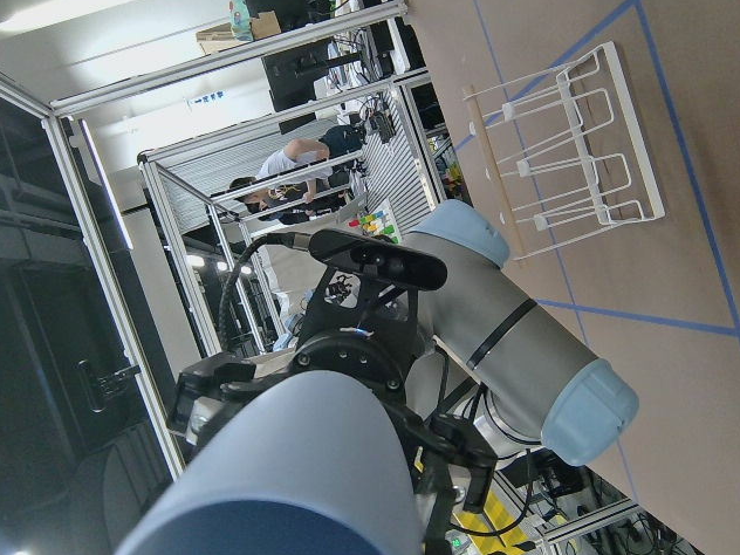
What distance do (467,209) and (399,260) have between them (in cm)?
13.6

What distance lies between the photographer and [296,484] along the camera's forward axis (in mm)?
122

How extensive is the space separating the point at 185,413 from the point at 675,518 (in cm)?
96.7

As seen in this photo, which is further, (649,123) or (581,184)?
(581,184)

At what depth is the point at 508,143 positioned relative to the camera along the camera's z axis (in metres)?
1.06

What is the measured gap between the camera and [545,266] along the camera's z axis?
3.576ft

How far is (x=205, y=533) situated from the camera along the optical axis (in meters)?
0.15

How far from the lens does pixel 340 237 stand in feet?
1.07

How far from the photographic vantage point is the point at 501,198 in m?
0.74

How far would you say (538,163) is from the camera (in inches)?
38.35

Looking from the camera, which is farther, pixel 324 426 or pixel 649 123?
pixel 649 123

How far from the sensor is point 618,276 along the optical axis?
83.2cm

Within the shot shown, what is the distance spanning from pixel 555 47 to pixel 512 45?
143 mm

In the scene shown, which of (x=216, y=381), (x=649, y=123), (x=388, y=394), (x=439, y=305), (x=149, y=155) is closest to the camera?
(x=216, y=381)

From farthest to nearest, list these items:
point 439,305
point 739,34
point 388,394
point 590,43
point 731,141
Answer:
point 590,43
point 731,141
point 739,34
point 439,305
point 388,394

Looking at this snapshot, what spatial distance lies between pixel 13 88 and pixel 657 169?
51.21 inches

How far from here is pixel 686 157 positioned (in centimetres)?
60.6

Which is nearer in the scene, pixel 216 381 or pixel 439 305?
pixel 216 381

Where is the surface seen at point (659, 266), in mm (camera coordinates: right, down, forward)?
(389, -15, 724)

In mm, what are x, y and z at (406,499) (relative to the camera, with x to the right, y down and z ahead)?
(10, 57, 140)

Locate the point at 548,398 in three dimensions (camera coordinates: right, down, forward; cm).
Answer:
(13.1, 8.9, 39.6)

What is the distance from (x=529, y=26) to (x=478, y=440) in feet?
2.51

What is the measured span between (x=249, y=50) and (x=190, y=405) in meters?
1.24
